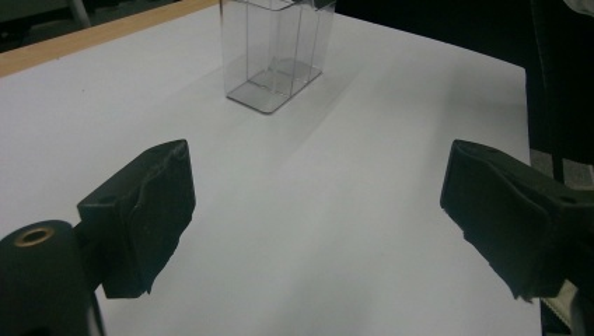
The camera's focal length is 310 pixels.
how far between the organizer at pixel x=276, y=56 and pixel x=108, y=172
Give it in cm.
I'd say 16.9cm.
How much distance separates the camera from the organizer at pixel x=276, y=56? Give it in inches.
About 10.7in from the camera.
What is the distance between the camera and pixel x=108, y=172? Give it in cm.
That's 23.6cm.
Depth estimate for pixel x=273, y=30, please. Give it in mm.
About 251mm.
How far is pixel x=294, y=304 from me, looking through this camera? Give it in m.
I'd say 0.180m.
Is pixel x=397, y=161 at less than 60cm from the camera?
yes
